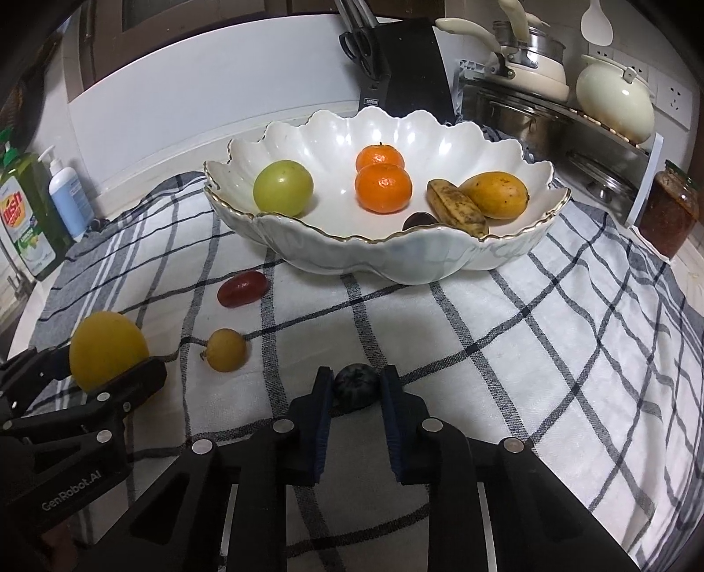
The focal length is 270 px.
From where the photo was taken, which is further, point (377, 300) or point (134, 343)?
point (377, 300)

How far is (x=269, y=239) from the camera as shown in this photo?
12.3 centimetres

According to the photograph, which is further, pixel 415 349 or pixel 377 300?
pixel 377 300

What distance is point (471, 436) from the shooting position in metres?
0.108

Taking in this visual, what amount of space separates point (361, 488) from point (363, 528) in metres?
0.019

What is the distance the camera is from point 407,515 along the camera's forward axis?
86mm

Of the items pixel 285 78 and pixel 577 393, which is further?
pixel 285 78

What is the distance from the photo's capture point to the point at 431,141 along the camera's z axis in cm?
27.0

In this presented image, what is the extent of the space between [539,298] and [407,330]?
104 mm

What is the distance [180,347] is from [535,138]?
0.558 metres

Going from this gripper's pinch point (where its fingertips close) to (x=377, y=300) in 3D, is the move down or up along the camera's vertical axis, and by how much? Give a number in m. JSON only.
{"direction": "up", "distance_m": 0.038}

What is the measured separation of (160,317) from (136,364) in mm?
67

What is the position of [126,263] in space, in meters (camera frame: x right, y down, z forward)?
(-0.244, -0.042, 0.210)

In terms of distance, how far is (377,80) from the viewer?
0.311 meters

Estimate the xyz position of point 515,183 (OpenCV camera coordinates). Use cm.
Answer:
(11.9, -8.9, 16.4)

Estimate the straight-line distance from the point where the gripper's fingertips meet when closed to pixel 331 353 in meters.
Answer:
0.021

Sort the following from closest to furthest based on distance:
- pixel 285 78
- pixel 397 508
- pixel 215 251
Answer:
1. pixel 397 508
2. pixel 215 251
3. pixel 285 78

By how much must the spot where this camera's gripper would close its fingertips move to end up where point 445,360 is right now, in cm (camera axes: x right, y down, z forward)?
(4.6, -0.6, 0.7)

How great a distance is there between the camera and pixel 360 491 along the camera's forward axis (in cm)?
9.5

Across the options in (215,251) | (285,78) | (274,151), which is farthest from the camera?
(285,78)

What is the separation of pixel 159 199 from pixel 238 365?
329mm

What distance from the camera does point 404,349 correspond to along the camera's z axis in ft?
0.464

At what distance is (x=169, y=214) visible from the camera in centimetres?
26.8

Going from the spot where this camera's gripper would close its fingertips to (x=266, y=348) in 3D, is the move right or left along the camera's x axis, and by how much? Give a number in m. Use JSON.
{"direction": "left", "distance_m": 0.051}

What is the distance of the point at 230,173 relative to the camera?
7.47 inches

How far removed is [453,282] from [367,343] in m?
0.074

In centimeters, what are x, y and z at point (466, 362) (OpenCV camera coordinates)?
(5.9, 3.2, 13.4)
